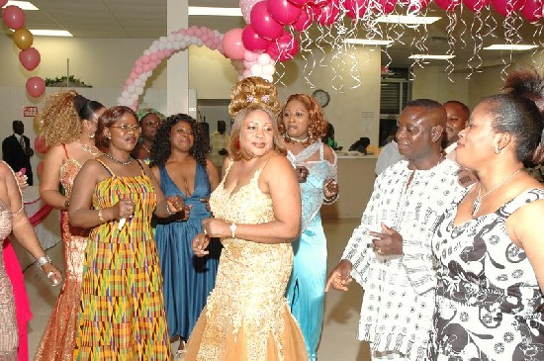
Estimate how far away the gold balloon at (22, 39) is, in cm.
867.2
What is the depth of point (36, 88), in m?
9.195
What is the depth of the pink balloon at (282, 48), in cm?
587.5
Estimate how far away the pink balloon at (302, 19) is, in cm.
543.9
